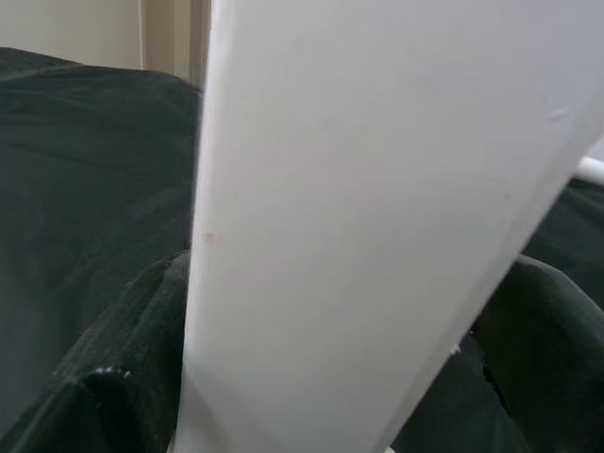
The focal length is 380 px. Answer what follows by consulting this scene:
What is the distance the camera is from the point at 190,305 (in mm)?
60

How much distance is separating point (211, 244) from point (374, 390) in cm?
3.5

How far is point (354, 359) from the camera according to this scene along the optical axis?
6.0 centimetres

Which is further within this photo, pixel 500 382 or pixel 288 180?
pixel 500 382

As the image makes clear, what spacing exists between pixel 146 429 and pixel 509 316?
0.066 metres

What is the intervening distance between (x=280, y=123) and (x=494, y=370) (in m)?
0.065

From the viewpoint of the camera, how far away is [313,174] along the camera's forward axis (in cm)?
5.3

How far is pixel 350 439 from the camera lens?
6.7cm

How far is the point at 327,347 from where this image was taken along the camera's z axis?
0.196 feet

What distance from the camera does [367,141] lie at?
0.053 metres

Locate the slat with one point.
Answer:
(358, 189)

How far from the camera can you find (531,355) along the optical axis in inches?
2.66

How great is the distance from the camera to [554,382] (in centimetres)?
6.3

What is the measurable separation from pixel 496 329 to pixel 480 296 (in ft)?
0.078

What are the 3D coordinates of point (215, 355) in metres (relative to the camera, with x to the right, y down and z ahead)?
(-0.014, 0.021, 0.061)

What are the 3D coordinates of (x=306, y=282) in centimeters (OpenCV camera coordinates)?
(0.1, 0.9, 5.7)

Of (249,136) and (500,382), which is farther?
(500,382)
